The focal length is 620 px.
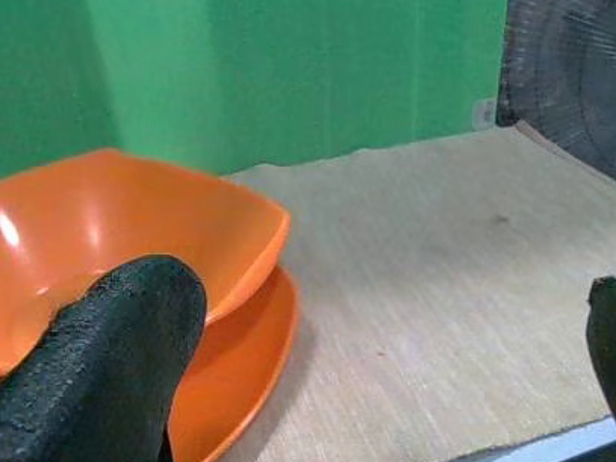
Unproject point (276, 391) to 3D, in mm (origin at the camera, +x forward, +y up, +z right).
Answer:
(303, -79, -15)

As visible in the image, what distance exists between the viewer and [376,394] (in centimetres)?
29.9

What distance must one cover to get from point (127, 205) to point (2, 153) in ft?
0.471

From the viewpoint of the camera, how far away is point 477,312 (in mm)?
348

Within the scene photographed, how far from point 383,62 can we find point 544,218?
17.9 cm

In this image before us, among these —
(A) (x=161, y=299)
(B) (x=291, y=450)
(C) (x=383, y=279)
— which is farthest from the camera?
(C) (x=383, y=279)

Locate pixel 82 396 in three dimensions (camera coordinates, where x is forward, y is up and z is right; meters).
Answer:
(0.065, -0.017, -0.023)

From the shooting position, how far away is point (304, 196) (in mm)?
486

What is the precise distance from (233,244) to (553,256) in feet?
0.682

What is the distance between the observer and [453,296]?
0.365m

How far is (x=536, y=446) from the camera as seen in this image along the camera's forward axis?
265mm

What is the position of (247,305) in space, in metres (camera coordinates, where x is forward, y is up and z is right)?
(0.323, -0.039, -0.031)

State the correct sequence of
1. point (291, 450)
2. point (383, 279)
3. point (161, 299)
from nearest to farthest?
point (161, 299)
point (291, 450)
point (383, 279)

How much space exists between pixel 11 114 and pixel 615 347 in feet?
1.437

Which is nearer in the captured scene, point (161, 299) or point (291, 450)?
point (161, 299)

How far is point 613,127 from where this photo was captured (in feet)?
2.501

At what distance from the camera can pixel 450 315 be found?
1.144 ft

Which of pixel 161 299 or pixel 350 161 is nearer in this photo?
pixel 161 299

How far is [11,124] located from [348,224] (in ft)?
0.803

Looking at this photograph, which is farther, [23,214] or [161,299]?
[23,214]

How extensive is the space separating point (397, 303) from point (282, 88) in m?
0.210

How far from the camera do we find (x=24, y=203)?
34.6cm

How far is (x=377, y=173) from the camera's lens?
51.4 cm
